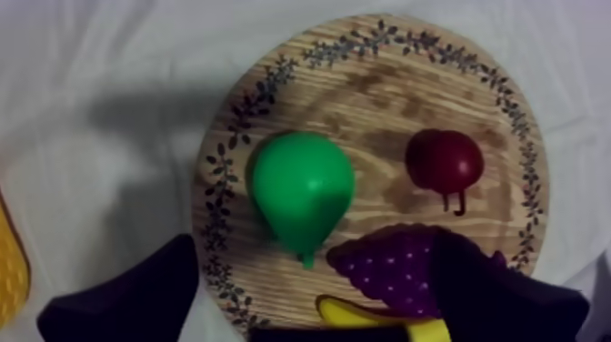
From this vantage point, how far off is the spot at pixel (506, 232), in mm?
291 millimeters
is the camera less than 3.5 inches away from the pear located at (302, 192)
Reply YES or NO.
NO
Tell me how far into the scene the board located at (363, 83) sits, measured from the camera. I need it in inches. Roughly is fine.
11 inches
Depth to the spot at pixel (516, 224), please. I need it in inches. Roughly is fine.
11 inches
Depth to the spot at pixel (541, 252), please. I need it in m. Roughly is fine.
0.30 meters
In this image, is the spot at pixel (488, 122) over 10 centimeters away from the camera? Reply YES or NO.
YES
